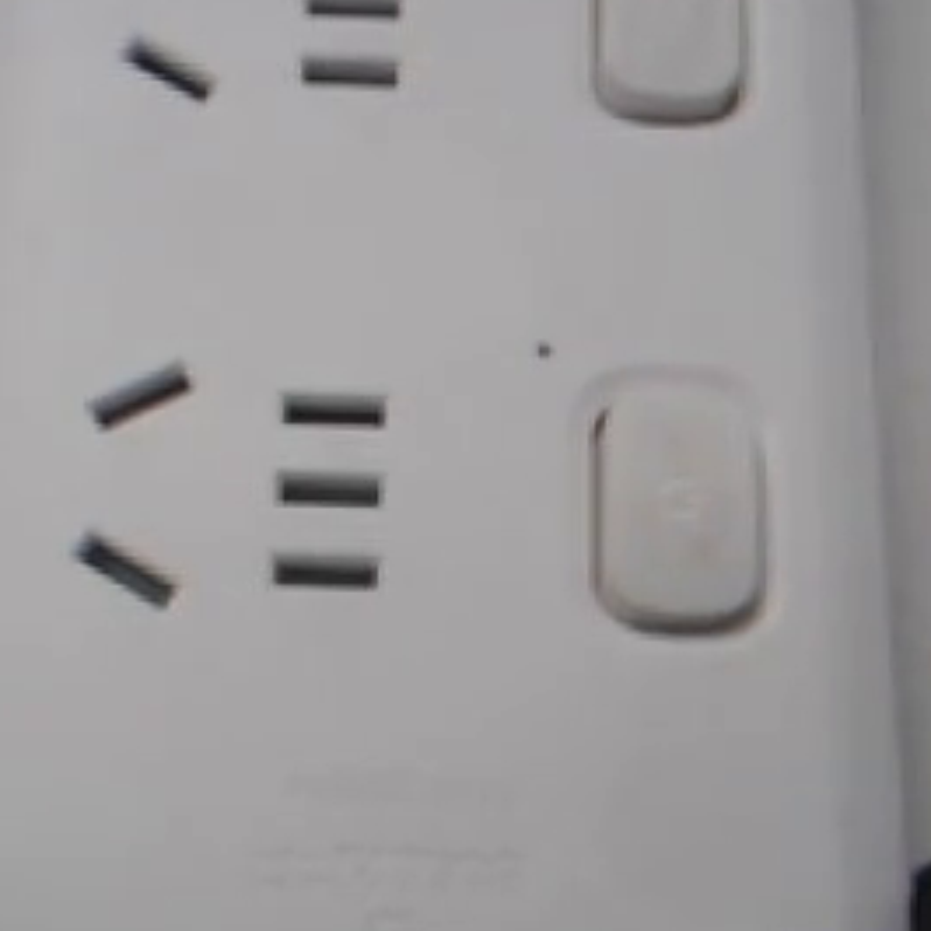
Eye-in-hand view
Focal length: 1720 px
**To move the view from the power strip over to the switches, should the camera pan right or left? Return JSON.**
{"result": "right"}

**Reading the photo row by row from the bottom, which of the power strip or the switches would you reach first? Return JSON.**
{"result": "the power strip"}

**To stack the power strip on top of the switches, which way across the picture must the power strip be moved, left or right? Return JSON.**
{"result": "right"}

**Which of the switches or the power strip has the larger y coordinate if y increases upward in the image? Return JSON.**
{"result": "the switches"}

